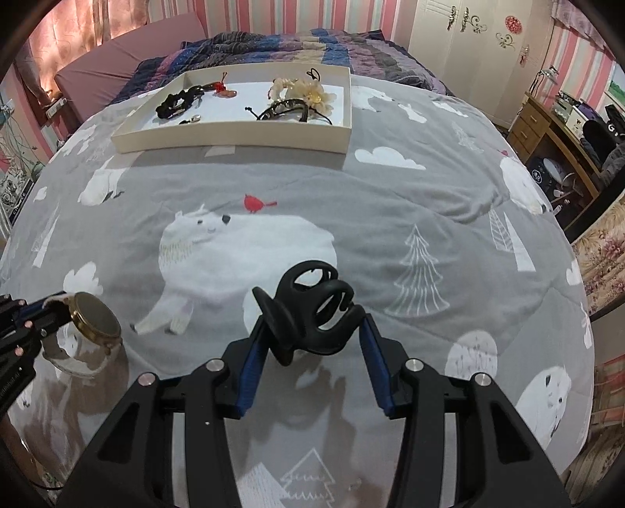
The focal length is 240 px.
**Question:** Compute the depth of the hair clip at (x=313, y=313) in camera coordinates. I need it in centimetres.
**Answer:** 10.7 cm.

**Question:** Is the spot at pixel (x=341, y=164) farther from the camera than the spot at pixel (x=336, y=351)? Reply YES or NO.
**Answer:** YES.

**Question:** How far does the camera sit from the spot at pixel (x=516, y=308)? I need it in centimetres.
**Answer:** 16.4 cm.

**Question:** For this image, determine the depth of the spot at pixel (x=369, y=247). I need it in centimetres.
**Answer:** 18.6 cm.

